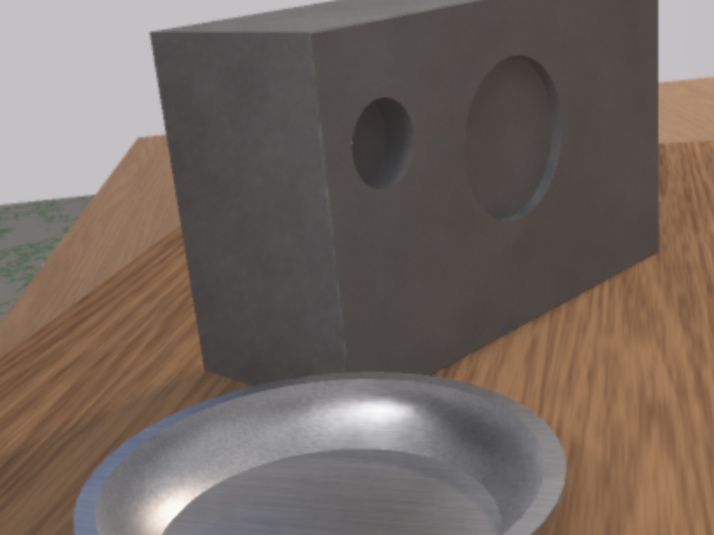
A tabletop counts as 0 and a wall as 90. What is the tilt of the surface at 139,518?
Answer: 46 degrees
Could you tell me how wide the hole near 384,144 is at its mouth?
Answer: 2 cm
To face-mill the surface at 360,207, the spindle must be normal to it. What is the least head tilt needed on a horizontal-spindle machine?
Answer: 0 degrees
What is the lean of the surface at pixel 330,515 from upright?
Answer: 90 degrees
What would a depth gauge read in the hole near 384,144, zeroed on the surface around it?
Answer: 1 cm
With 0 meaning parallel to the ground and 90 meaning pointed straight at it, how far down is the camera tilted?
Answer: 18 degrees
